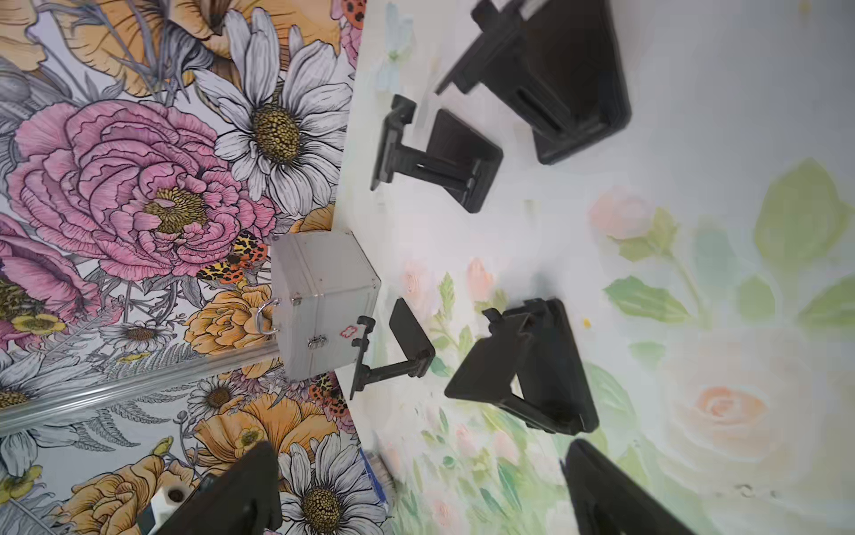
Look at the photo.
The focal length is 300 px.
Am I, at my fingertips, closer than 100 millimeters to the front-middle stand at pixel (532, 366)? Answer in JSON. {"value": false}
